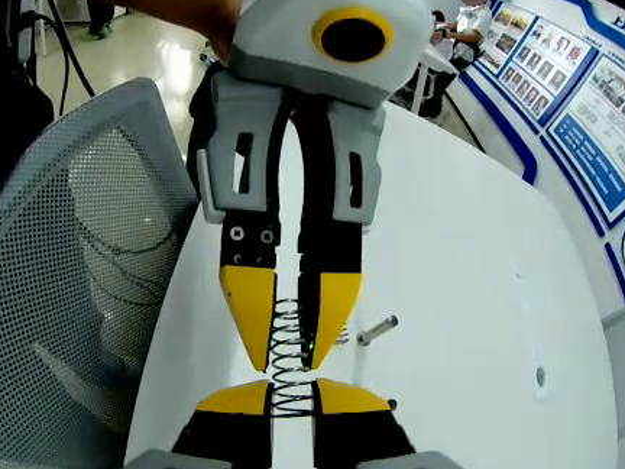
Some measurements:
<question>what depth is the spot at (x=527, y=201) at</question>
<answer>approx. 80.1 centimeters</answer>
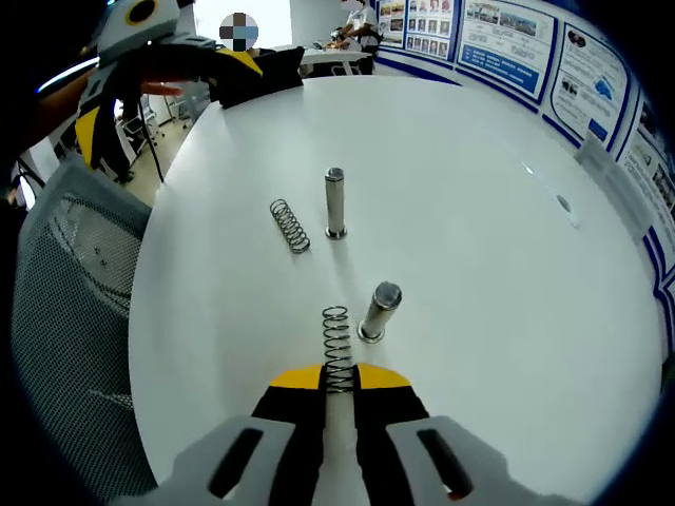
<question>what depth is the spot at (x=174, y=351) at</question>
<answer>approx. 12.0 centimeters</answer>
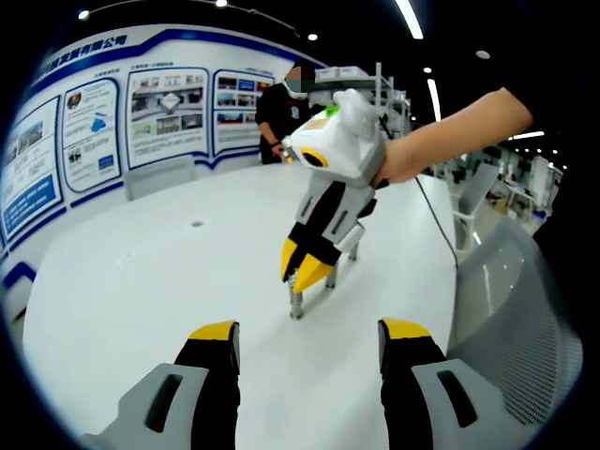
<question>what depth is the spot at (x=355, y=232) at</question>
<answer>approx. 18.3 centimeters</answer>
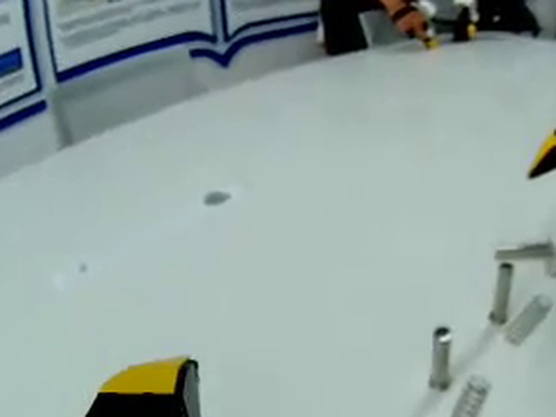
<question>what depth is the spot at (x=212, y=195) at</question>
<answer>approx. 57.7 centimeters</answer>
